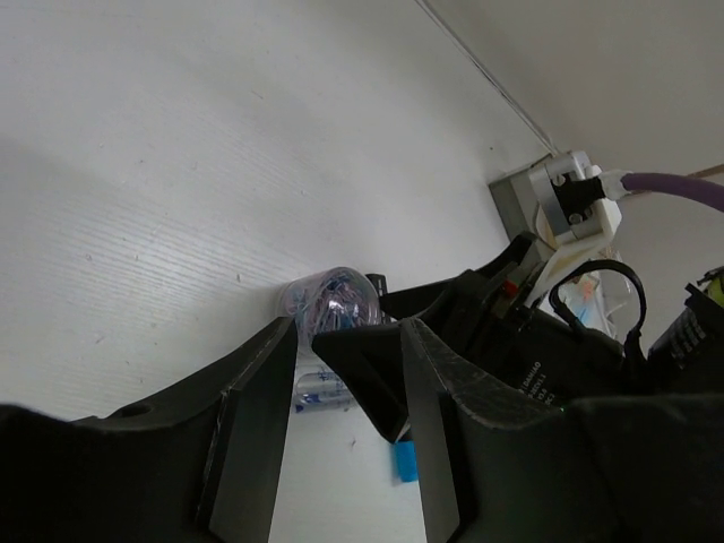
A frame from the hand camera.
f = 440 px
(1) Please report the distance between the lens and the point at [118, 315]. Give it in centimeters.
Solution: Roughly 24 cm.
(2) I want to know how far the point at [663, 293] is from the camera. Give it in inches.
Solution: Its depth is about 31 in.
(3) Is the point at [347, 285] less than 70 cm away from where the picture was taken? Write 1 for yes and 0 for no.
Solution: 1
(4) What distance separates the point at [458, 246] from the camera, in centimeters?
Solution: 50 cm.
